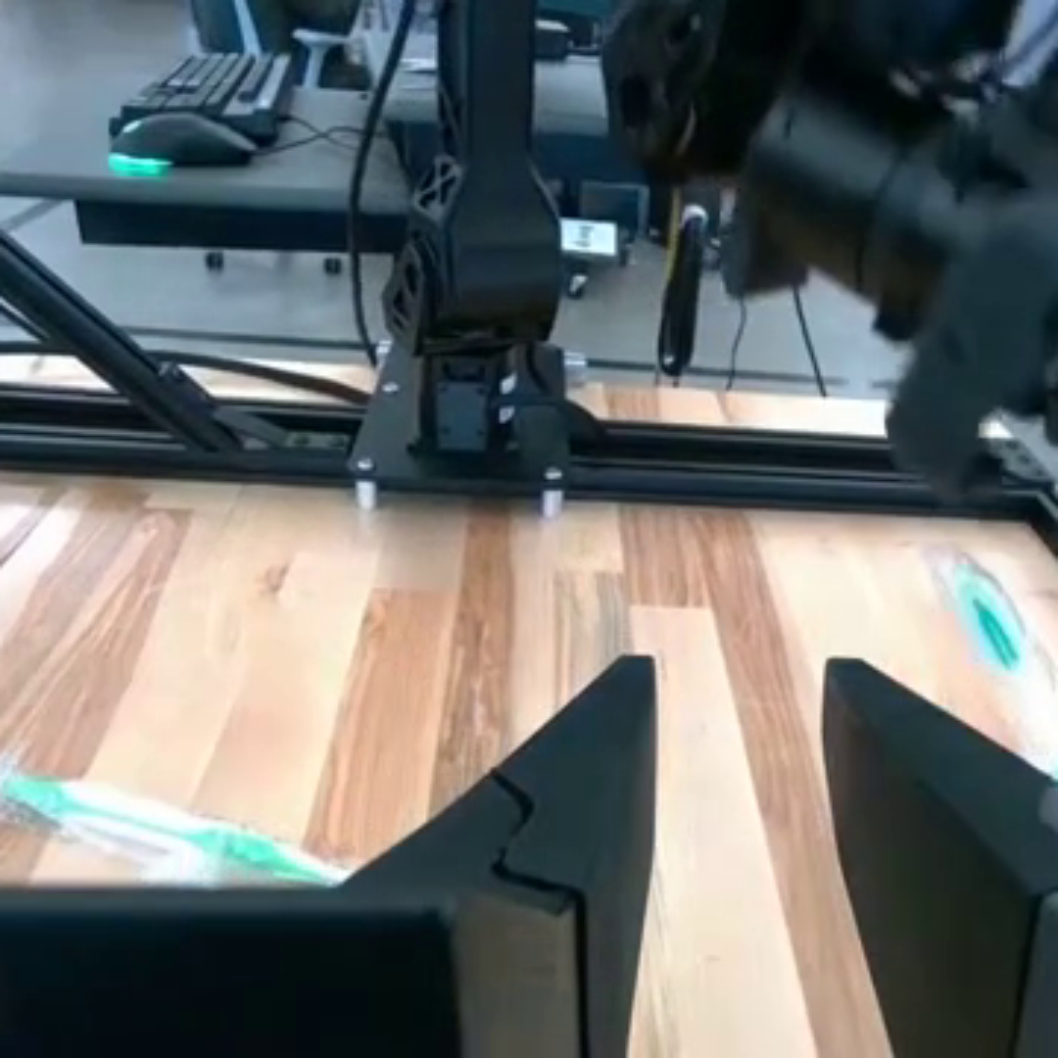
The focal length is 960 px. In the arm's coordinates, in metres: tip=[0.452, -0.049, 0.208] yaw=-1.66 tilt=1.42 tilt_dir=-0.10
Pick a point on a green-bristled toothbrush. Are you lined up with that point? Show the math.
Green-bristled toothbrush: at (104, 818)
Where the gripper would land if lowered vertically: below the picture
Error right in the picture ≈ -0.190 m
Error up in the picture ≈ 0.163 m
Picture right, in the arm's axes = (cos(yaw), sin(yaw)) = (cos(-1.66), sin(-1.66)) = (-0.089, -0.996)
Picture up, in the arm's axes = (-sin(yaw), cos(yaw)) = (0.996, -0.089)
Move = error right × picture right + error up × picture up = -0.190 × (-0.089, -0.996) + 0.163 × (0.996, -0.089) = (0.179, 0.175) m
New position = tip + move = (0.452, -0.049) + (0.179, 0.175) = (0.631, 0.126) m
Length of the move = √(0.179² + 0.175²) = 0.250 m
Lined up (within 0.02 m)? 0.250 ≥ 0.02, so no
